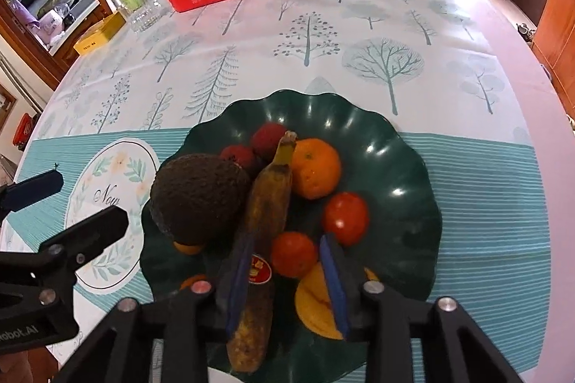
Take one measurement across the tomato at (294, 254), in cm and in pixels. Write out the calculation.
Actual size ≈ 2.9 cm
Opposite edges: (291, 278), (298, 232)
Apparent size = sqrt((298 - 291)^2 + (278 - 232)^2) = 47 px
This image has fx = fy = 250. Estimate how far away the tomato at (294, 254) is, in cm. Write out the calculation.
Distance from the camera = focal length * actual size / apparent size = 250 * 2.9 / 47 = 15.4 cm
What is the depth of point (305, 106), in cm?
21.9
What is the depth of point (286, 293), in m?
0.17
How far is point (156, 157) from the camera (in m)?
0.26
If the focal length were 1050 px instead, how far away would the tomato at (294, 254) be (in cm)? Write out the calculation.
Distance from the camera = focal length * actual size / apparent size = 1050 * 2.9 / 47 = 64.8 cm
